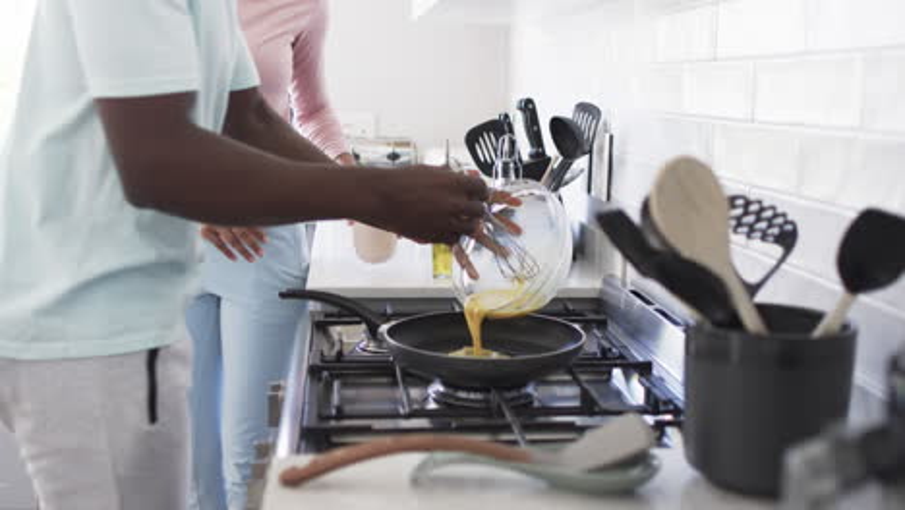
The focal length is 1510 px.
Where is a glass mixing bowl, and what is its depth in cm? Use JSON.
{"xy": [534, 244], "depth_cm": 195.0}
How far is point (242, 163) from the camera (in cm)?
151.9
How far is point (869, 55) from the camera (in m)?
1.506
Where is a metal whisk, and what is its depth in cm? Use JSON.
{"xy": [499, 230], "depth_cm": 191.7}
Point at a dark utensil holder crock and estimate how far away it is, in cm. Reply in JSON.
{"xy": [760, 395], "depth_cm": 132.6}
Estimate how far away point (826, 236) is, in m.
1.589
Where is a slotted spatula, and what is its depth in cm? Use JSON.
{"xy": [762, 230], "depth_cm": 153.2}
